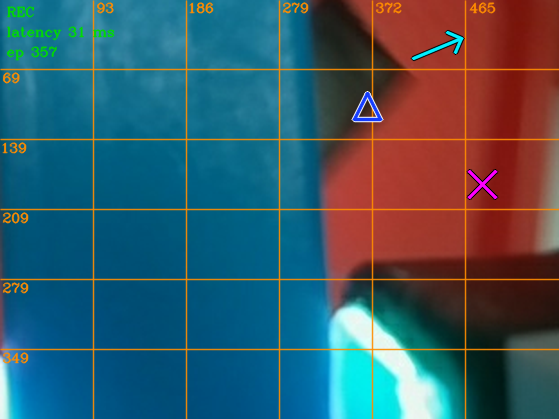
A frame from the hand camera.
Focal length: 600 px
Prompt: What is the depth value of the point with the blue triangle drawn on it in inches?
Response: approximately 8.4 in

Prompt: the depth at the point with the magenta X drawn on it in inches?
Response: approximately 9.0 in

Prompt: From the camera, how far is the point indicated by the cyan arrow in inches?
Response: approximately 8.8 in

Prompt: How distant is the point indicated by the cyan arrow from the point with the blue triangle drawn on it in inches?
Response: approximately 1.8 in

